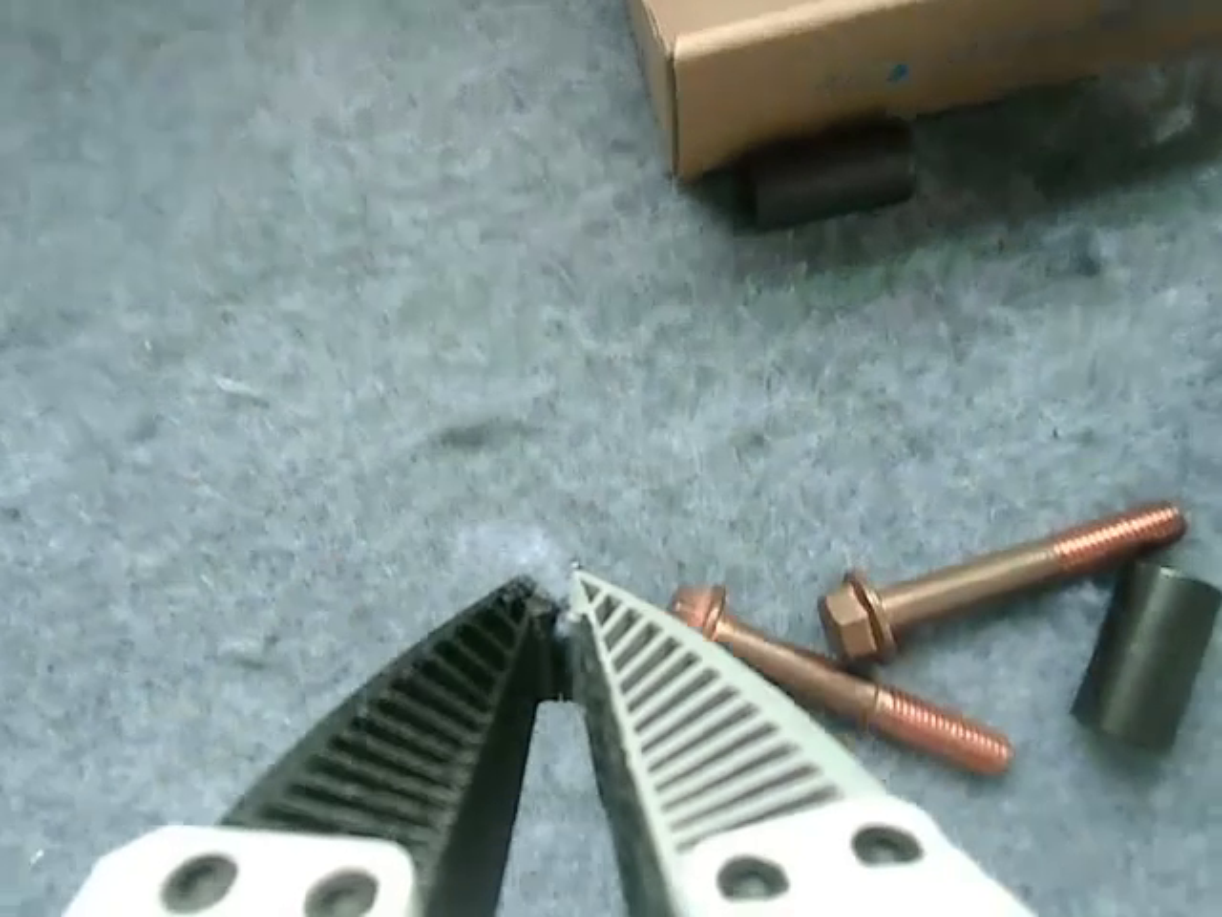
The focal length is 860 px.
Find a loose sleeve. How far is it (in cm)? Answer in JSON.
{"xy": [1146, 656], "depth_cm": 16.4}
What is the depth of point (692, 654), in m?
0.108
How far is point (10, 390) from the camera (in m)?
0.214
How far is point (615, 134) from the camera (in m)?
0.205
